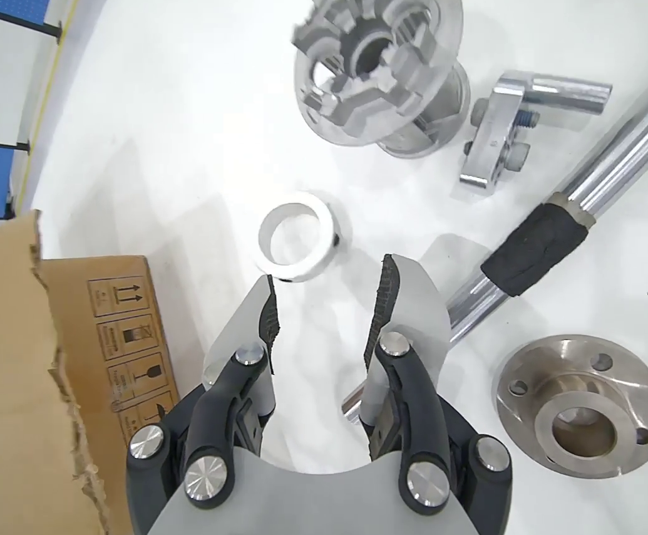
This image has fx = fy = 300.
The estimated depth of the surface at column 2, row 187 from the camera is three hundred twenty-two centimetres.
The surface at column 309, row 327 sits nineteen centimetres from the camera.
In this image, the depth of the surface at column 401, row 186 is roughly fifteen centimetres.
